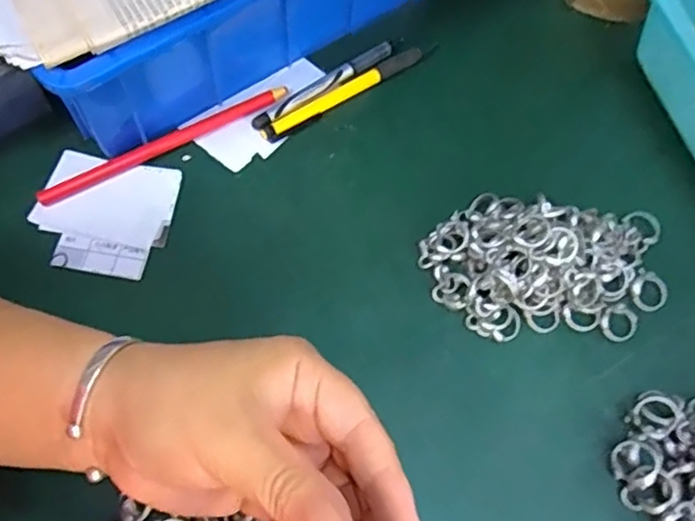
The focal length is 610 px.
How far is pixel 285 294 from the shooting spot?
350 millimetres

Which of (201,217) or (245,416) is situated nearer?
(245,416)

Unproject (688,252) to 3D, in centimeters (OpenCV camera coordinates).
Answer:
(20.2, -0.5, 37.7)

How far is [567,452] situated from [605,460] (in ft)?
0.060

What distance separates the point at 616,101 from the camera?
425 millimetres

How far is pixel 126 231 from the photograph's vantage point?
0.356 meters

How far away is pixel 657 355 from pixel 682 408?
1.32 inches

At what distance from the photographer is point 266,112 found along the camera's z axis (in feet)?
1.268

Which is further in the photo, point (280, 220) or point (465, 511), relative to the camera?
point (280, 220)

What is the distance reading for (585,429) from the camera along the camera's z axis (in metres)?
0.329

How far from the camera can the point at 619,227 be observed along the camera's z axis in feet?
1.175

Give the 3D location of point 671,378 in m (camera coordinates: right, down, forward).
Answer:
(0.176, 0.064, 0.344)

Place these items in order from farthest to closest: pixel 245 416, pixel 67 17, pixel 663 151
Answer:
pixel 663 151 > pixel 67 17 > pixel 245 416

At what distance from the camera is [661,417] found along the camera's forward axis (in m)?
0.323

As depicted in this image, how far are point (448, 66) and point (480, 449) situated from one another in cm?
25.2

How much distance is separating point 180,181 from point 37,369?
17.4 centimetres

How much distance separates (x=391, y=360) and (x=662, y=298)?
159mm

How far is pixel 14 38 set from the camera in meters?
0.297

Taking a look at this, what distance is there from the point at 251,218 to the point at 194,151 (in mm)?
63

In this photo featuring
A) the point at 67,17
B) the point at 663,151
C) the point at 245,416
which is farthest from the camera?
the point at 663,151

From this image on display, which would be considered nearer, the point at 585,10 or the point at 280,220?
the point at 280,220

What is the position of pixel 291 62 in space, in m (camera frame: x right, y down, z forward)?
(-0.038, -0.135, 0.414)

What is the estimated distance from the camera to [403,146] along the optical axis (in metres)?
0.399
